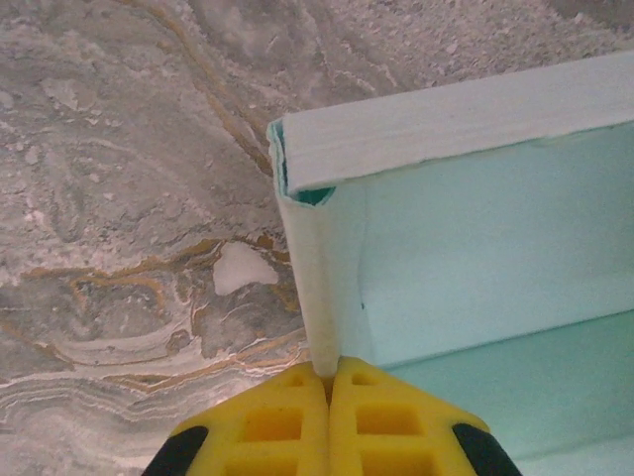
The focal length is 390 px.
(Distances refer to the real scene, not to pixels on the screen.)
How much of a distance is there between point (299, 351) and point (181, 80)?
0.10 meters

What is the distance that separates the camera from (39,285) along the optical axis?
12.4cm

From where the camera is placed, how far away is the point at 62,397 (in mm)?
132

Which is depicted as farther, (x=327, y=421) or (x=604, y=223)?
(x=604, y=223)

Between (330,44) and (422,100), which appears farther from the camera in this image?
(330,44)

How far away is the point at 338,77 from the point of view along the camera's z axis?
12.5cm

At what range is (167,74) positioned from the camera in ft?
0.39

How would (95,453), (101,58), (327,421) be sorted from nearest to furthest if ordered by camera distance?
(327,421) → (101,58) → (95,453)

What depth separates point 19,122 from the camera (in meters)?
0.12

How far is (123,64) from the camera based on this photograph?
11.6cm

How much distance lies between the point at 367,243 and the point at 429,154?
0.06m

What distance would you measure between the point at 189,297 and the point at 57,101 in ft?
0.24

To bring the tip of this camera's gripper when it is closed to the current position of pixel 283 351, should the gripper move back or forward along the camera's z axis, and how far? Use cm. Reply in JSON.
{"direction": "forward", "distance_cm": 4.8}

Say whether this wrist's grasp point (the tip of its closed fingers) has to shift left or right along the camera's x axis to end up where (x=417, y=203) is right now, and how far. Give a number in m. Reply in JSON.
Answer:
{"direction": "right", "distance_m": 0.029}

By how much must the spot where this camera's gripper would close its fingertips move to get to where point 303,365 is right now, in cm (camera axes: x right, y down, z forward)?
(-0.5, -0.7, -0.5)

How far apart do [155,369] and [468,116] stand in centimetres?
12.6

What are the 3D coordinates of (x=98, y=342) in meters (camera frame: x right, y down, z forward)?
(-0.076, 0.035, 0.131)

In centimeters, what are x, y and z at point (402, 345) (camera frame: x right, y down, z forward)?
(3.0, 3.9, 14.3)

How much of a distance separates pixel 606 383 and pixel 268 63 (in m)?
0.15

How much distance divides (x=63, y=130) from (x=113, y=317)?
6.1cm

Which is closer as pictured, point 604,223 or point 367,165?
point 367,165

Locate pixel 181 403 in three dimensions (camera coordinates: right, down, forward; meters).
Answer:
(-0.050, 0.059, 0.139)

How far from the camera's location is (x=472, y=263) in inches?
5.21

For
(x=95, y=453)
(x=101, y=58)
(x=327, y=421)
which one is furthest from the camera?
(x=95, y=453)

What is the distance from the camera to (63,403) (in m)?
0.13

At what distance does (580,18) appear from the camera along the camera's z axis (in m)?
0.13

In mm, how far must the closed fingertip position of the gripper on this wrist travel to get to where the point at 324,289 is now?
31
